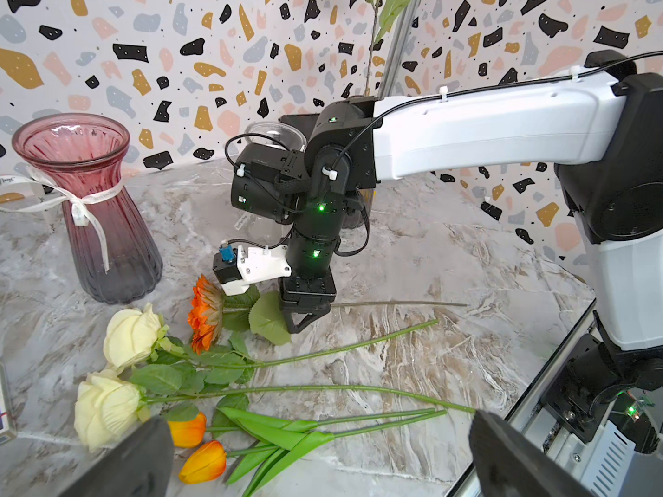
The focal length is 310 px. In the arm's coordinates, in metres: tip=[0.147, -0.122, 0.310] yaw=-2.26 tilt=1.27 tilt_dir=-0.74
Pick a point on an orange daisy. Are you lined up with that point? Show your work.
Orange daisy: at (203, 318)
Spot straight below the gripper: below the picture
Offset right in the picture ~ -0.097 m
Offset up in the picture ~ 0.176 m
Picture right, in the arm's axes = (cos(yaw), sin(yaw)) = (cos(-2.26), sin(-2.26)) = (-0.636, -0.772)
Picture up, in the arm's axes = (-sin(yaw), cos(yaw)) = (0.772, -0.636)
Move = offset right * picture right + offset up * picture up = -0.097 * (-0.636, -0.772) + 0.176 * (0.772, -0.636) = (0.198, -0.037) m
Target = tip + move = (0.147, -0.122) + (0.198, -0.037) = (0.345, -0.159) m
Distance to move = sqrt(0.198**2 + (-0.037)**2) = 0.201 m
Lined up (within 0.02 m)? 0.201 >= 0.02, so no
